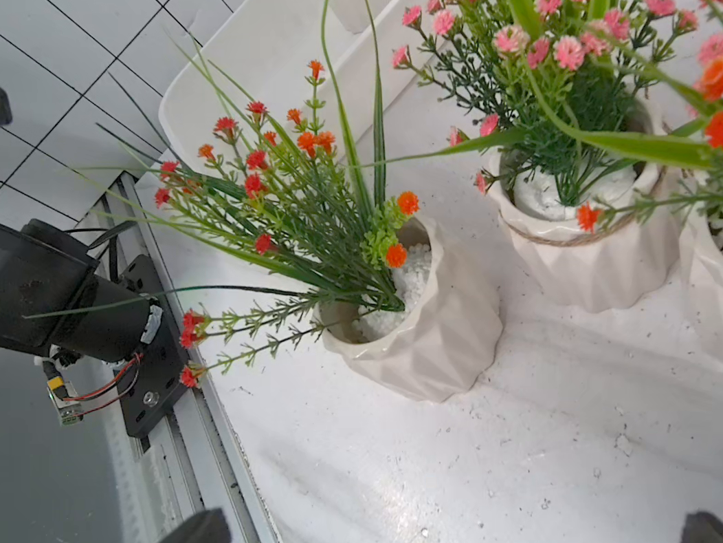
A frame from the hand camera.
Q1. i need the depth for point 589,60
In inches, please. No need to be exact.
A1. 6

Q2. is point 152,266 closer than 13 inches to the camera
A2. no

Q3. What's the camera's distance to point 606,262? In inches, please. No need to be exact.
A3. 8

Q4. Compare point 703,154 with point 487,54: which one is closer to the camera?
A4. point 703,154

